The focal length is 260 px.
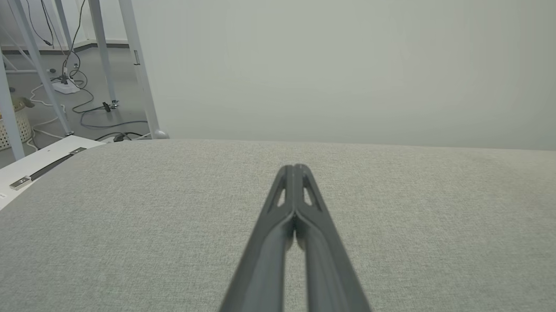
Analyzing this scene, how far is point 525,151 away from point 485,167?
0.178 metres

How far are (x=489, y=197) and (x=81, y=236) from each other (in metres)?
0.492

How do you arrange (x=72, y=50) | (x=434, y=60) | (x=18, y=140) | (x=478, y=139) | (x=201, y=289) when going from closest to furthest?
(x=201, y=289), (x=434, y=60), (x=478, y=139), (x=18, y=140), (x=72, y=50)

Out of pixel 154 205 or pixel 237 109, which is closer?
pixel 154 205

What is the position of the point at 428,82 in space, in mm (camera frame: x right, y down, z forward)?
(359, -177, 600)

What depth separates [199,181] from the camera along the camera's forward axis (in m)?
0.344

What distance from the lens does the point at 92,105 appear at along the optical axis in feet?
4.928

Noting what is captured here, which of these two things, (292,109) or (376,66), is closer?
(376,66)

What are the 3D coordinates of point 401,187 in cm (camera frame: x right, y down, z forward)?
(16.6, 4.2, 34.1)

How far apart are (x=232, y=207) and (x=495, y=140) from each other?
75.4 centimetres

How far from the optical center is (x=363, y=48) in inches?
22.35

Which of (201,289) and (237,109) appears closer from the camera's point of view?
(201,289)

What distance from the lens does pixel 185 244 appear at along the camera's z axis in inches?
10.24

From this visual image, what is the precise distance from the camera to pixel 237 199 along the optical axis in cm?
31.5

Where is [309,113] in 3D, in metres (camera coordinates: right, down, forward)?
(0.082, -0.112, 0.664)

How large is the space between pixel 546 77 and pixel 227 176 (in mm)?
777

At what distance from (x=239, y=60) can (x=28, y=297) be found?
535mm

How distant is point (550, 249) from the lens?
10.16 inches

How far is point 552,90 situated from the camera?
23.17 inches

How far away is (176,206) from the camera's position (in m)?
0.304

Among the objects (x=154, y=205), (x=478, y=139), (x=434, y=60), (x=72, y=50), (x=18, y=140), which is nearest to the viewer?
(x=154, y=205)

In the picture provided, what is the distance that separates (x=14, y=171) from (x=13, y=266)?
0.636 metres

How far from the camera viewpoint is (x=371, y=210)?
30.2 centimetres
